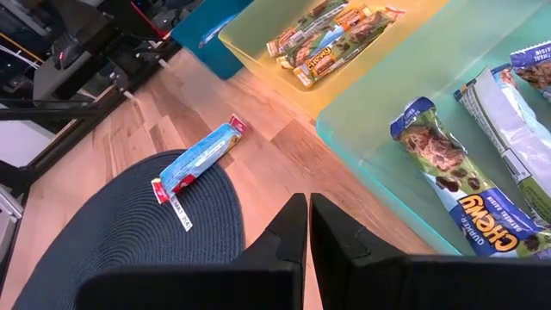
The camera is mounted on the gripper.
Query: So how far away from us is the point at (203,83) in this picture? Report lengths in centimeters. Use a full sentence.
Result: In this image, the depth of the point at (203,83) is roughly 49.1 centimeters.
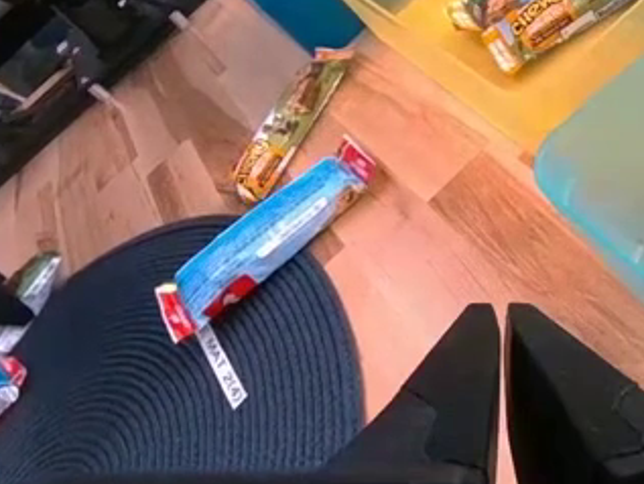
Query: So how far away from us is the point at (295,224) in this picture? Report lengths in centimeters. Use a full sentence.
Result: In this image, the depth of the point at (295,224) is roughly 35.1 centimeters.
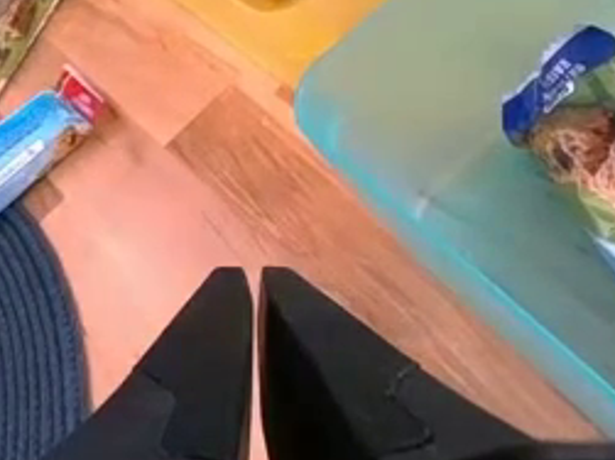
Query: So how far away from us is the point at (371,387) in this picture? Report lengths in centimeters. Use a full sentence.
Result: In this image, the depth of the point at (371,387) is roughly 7.2 centimeters.
